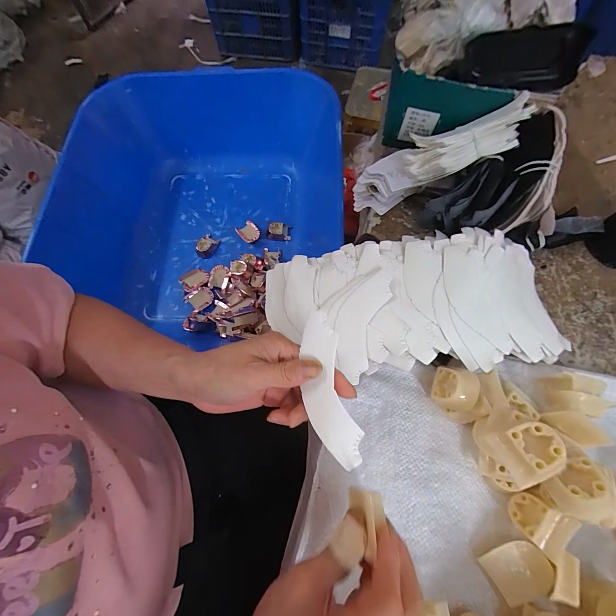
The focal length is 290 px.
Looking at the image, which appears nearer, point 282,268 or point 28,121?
point 282,268

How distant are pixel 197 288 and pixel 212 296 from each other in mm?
32

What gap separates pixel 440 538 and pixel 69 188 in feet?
2.742

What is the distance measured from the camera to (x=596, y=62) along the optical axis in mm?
472

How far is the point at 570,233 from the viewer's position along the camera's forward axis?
1.112 ft

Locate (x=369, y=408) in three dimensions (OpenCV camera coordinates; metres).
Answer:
(0.062, 0.101, 0.290)

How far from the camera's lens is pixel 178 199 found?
0.694 metres

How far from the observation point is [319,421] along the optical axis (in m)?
0.225

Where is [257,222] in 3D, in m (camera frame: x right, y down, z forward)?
(-0.117, -0.198, 0.663)

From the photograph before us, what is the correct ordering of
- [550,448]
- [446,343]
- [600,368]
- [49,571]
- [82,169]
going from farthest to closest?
[82,169]
[600,368]
[446,343]
[550,448]
[49,571]

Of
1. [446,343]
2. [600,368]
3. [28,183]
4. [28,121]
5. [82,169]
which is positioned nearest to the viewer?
[446,343]

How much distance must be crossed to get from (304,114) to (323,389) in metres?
0.621

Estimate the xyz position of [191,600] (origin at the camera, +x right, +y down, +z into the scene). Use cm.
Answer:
(-12.6, 31.8, 31.3)

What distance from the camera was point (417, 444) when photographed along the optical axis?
11.12 inches

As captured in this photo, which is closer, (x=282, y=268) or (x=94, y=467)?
(x=94, y=467)

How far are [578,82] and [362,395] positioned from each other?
0.604 m

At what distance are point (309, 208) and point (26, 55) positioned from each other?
2.112 m

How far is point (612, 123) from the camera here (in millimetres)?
433

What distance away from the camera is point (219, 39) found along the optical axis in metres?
1.439

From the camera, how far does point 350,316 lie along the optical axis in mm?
288

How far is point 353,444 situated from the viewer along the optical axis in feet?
0.713

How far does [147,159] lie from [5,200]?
75.5cm
